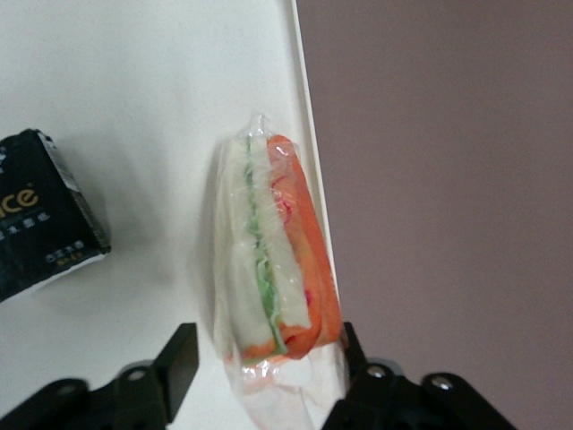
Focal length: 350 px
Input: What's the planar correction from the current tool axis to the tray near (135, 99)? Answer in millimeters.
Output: 88 mm to the left, 117 mm up
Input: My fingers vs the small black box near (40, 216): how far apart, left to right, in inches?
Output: 5 in to the left
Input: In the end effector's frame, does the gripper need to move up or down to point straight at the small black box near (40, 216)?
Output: up
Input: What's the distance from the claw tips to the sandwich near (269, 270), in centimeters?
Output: 3 cm
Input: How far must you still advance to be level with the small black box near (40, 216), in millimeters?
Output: 24 mm
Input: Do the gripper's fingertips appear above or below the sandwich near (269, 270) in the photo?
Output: below
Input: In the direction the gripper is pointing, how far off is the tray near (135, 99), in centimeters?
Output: 8 cm
